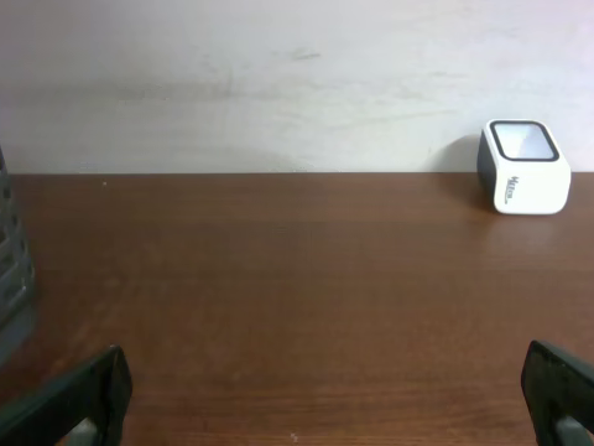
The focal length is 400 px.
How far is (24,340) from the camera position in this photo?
1.114 ft

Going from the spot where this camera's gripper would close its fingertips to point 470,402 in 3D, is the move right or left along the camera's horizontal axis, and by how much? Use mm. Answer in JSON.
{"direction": "right", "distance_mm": 115}

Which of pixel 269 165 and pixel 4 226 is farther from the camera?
pixel 269 165

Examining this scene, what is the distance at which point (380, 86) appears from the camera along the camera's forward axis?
1.848ft

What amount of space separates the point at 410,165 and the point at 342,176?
0.359 ft

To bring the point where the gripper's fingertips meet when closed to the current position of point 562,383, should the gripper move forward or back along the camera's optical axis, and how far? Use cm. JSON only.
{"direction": "back", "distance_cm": 2.2}

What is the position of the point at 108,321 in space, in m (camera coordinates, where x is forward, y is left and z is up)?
(0.365, 0.165, -0.087)

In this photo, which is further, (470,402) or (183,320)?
(183,320)

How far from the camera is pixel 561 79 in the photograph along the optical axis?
0.531 meters

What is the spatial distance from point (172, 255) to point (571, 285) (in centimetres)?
41.0

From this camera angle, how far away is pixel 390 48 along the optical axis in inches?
21.17

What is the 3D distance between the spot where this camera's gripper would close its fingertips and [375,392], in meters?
0.214

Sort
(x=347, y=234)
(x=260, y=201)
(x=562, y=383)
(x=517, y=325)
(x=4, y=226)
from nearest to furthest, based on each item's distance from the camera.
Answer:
(x=562, y=383) < (x=4, y=226) < (x=517, y=325) < (x=347, y=234) < (x=260, y=201)

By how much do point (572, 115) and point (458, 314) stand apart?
40.9cm

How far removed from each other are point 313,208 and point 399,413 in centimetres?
30.5

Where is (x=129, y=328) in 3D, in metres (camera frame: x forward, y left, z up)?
(0.356, 0.143, -0.091)

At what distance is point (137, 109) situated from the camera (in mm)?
617

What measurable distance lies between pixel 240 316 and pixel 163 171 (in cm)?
38.3

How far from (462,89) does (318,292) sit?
0.376 metres

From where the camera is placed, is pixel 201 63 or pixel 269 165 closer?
pixel 201 63

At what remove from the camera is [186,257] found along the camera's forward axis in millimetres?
446

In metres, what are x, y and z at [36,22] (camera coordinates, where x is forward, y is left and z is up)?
(0.571, 0.353, 0.272)

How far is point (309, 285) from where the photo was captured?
0.393 m

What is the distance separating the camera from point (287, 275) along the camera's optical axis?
1.336ft

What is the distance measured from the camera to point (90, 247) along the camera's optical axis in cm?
47.4

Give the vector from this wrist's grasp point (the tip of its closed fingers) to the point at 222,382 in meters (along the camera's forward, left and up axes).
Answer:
(0.206, 0.062, -0.084)

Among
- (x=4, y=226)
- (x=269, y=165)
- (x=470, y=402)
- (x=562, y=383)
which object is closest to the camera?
(x=562, y=383)
